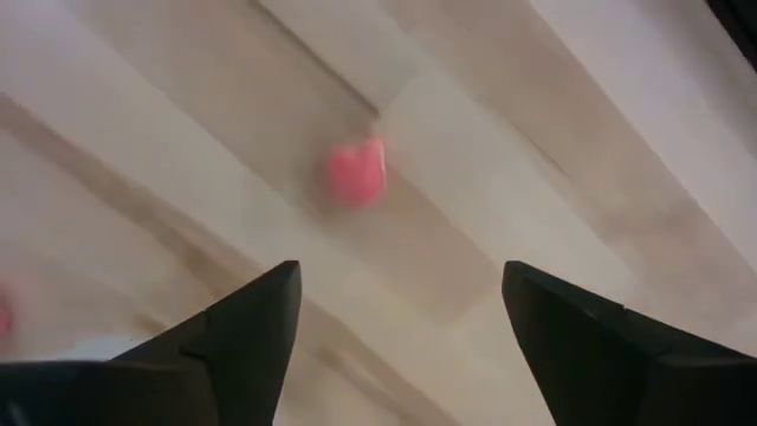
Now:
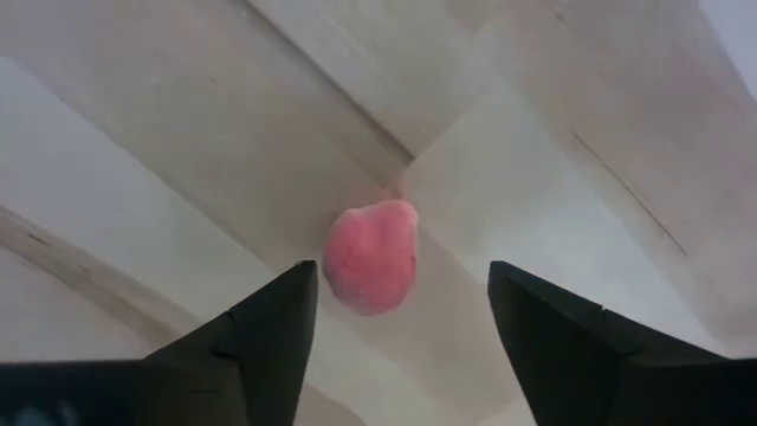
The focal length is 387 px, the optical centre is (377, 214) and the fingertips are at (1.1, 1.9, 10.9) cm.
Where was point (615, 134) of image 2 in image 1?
[511, 97]
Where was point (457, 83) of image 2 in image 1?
[401, 63]
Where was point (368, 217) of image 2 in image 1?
[351, 157]
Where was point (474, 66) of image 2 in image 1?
[411, 53]
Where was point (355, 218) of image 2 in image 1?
[342, 158]
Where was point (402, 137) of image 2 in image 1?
[369, 97]
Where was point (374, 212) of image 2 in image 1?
[355, 153]
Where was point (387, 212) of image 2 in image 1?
[364, 153]
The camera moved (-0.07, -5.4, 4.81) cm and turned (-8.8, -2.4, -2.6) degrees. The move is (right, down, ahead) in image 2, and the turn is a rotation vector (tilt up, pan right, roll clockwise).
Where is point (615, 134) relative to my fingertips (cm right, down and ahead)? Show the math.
Match in image 1: (511, 97)
Lens distortion: small
Corrected for the turn = (511, 97) rotated by (8.8, 2.4, 2.6) degrees = (545, 33)
Parallax in y = 33 − 134 = -101 px
Pixels from centre = 33 − 214 = -181 px
Depth = (focal length × move down − pixels from centre × move ahead) / parallax = (387 × (-5.4) − (-181) × 4.81) / (-101) = (-2089.8 − (-870.61)) / (-101) = -1219.19 / (-101) = 12.1 cm
Right of the camera ≈ 7.6 cm
Down from the camera ≈ -2.5 cm
From the fingertips = (right, down, depth) − fingertips = (7.6, -2.5, 12.1) − (1.1, 1.9, 10.9) = (6.5, -4.4, 1.2) cm
Would the fingertips close on that exact spot? no
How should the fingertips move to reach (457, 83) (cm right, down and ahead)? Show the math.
Match in image 1: (401, 63)
Lens distortion: small
Corrected for the turn = (401, 63) rotated by (8.8, 2.4, 2.6) degrees = (429, -9)
Parallax in y = -9 − 83 = -92 px
Pixels from centre = -9 − 214 = -223 px
Depth = (focal length × move down − pixels from centre × move ahead) / parallax = (387 × (-5.4) − (-223) × 4.81) / (-92) = (-2089.8 − (-1072.63)) / (-92) = -1017.17 / (-92) = 11.1 cm
Right of the camera = (x − centre x) × depth / focal length = (457 − 377) × 11.1 / 387 = 2.3 cm
Down from the camera = (y − centre y) × depth / focal length = (83 − 214) × 11.1 / 387 = -3.8 cm
From the fingertips = (right, down, depth) − fingertips = (2.3, -3.8, 11.1) − (1.1, 1.9, 10.9) = (1.2, -5.7, 0.2) cm
Would the fingertips close on that exact spot? no
